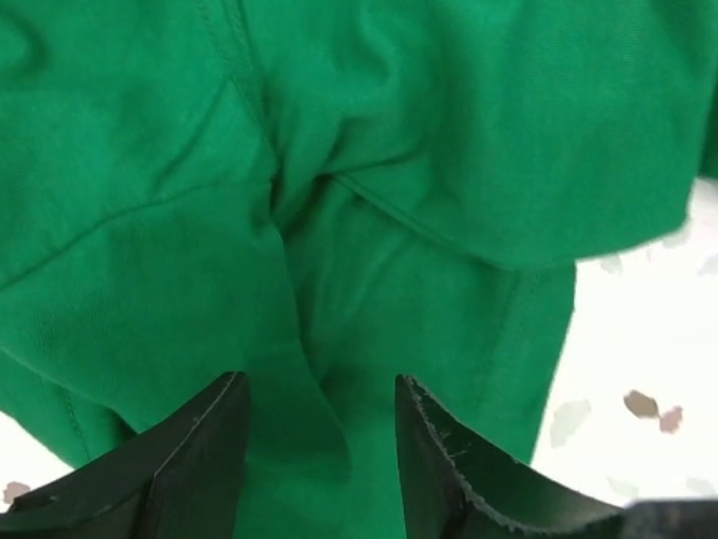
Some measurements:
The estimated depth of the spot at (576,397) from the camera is 8 inches.
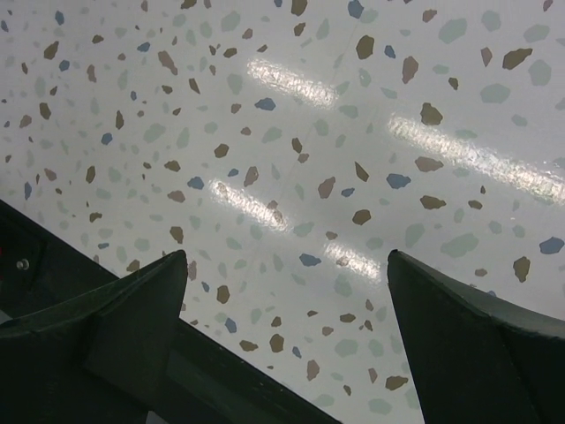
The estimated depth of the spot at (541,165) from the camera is 10 inches.
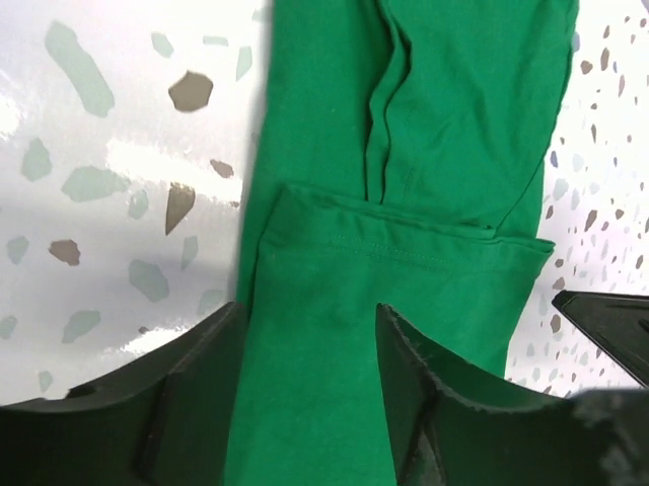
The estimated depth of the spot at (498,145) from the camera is 10 inches.
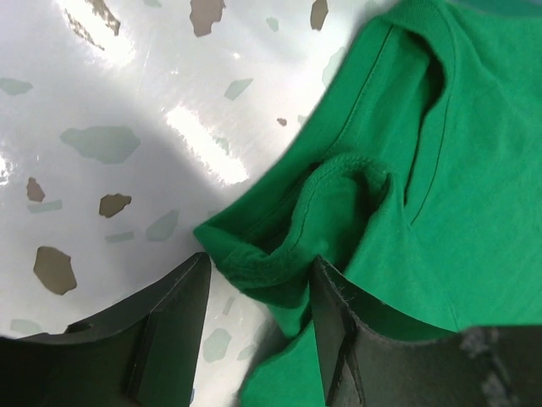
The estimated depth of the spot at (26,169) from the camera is 4 inches.
